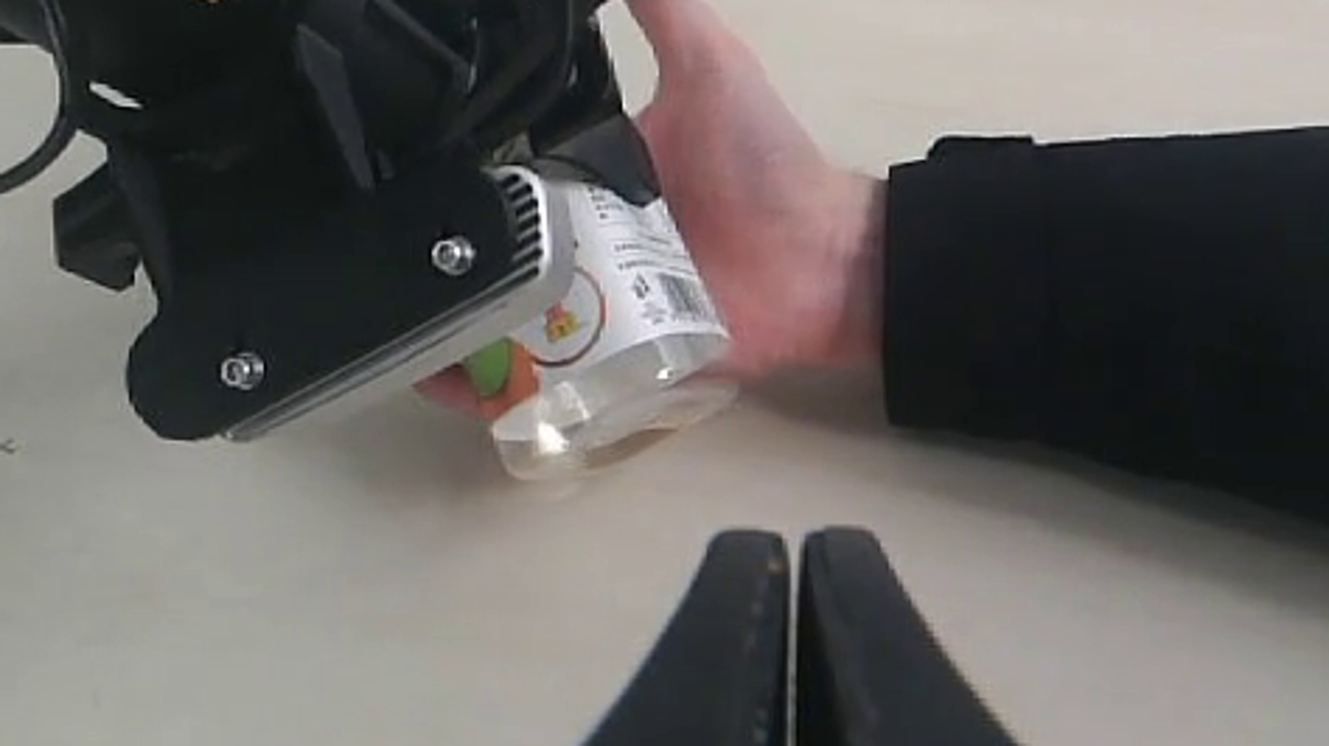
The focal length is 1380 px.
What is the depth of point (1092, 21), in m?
0.64
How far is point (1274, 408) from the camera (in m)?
0.36
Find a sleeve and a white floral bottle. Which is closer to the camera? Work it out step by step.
Sleeve: at (1296, 315), depth ≈ 35.6 cm
White floral bottle: at (609, 332), depth ≈ 31.6 cm
Comparison: 31.6 < 35.6
Closer to the camera: white floral bottle
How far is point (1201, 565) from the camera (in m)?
0.40
